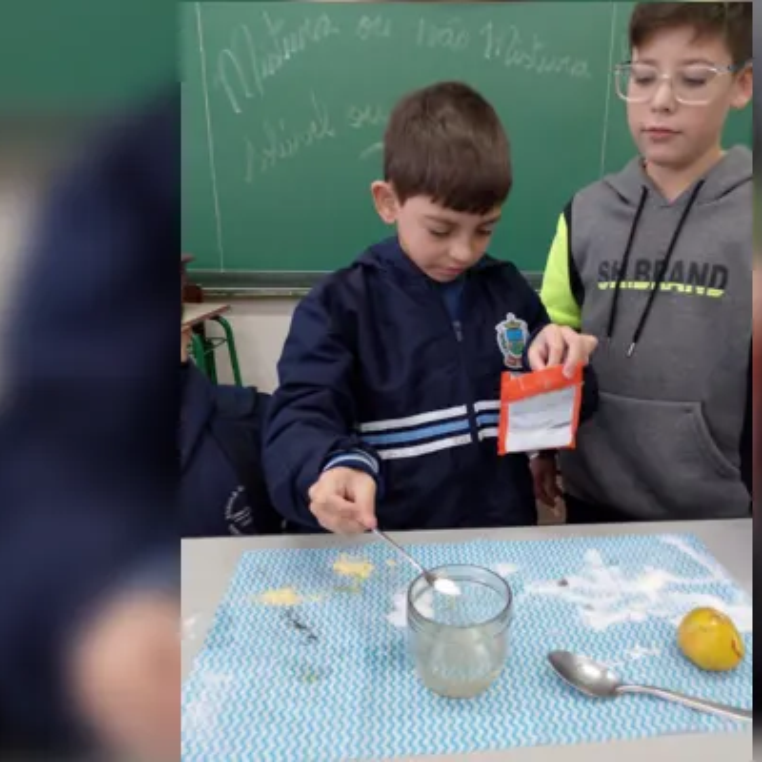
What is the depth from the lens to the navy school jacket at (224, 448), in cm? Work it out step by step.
Edges: (191, 361), (198, 537)
Real size across the view ≈ 27.1 cm
Apparent size = sqrt((198 - 191)^2 + (537 - 361)^2) = 176 px
Focal length ≈ 770 px
Depth = focal length * real size / apparent size = 770 * 27.1 / 176 = 118.6 cm
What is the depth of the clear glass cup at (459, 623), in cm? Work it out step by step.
Edges: (459, 563), (459, 698)
Real size across the view ≈ 11.5 cm
Apparent size = 698 - 563 = 135 px
Depth = focal length * real size / apparent size = 770 * 11.5 / 135 = 65.6 cm
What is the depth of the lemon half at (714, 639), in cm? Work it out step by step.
Edges: (676, 638), (742, 638)
Real size across the view ≈ 6.0 cm
Apparent size = 742 - 676 = 66 px
Depth = focal length * real size / apparent size = 770 * 6.0 / 66 = 70.0 cm
